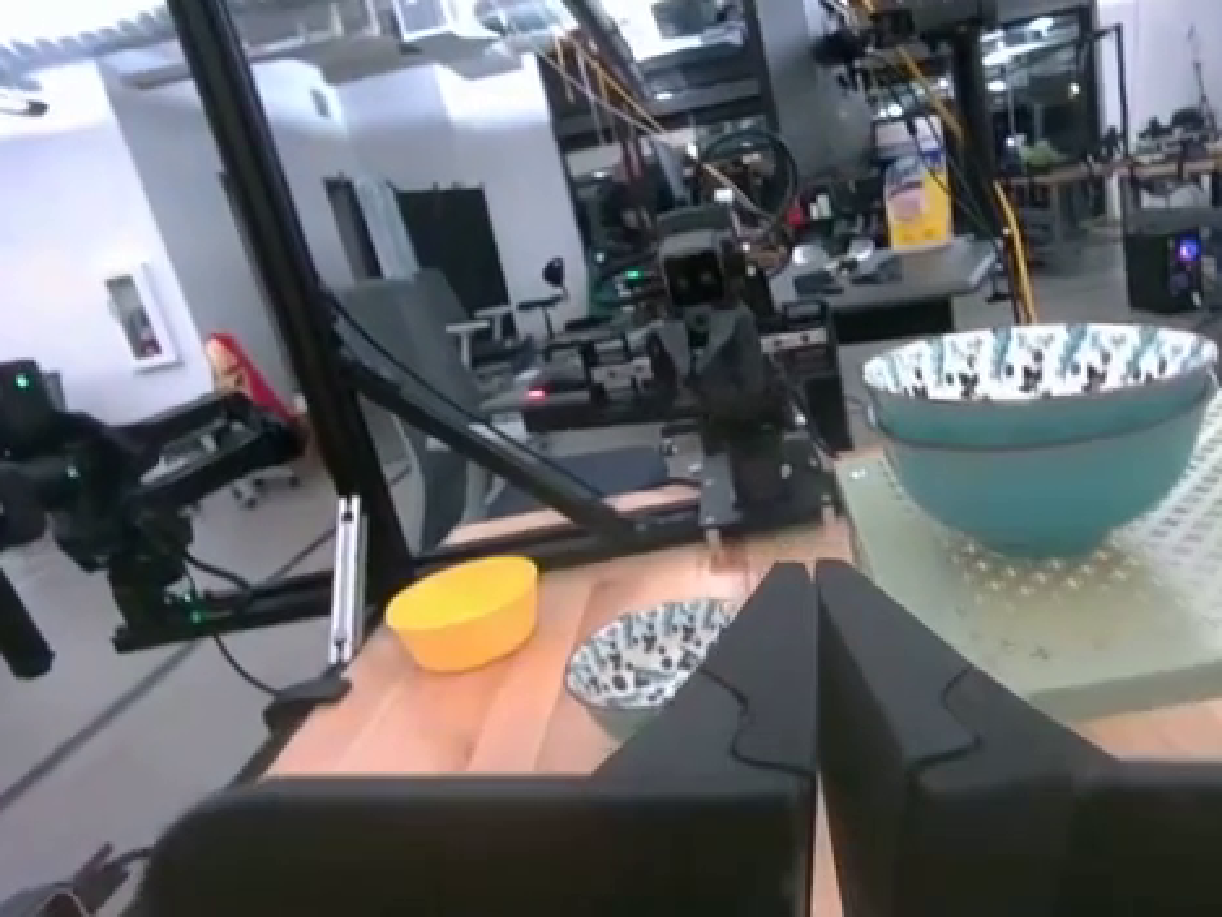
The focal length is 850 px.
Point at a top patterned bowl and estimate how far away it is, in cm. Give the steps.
Location: (936, 405)
Edges: (872, 395), (1213, 375)
Size in the image = sqrt((1213 - 872)^2 + (395 - 375)^2) = 342 px
Actual size ≈ 10.5 cm
Depth = focal length * actual size / size in the image = 850 * 10.5 / 342 = 26.1 cm
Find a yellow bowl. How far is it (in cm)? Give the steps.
Location: (452, 631)
Edges: (400, 638), (536, 593)
Size in the image = sqrt((536 - 400)^2 + (638 - 593)^2) = 143 px
Actual size ≈ 10.3 cm
Depth = focal length * actual size / size in the image = 850 * 10.3 / 143 = 61.2 cm
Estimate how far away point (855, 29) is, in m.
1.223
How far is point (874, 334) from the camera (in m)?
1.081
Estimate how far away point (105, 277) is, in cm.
504.6
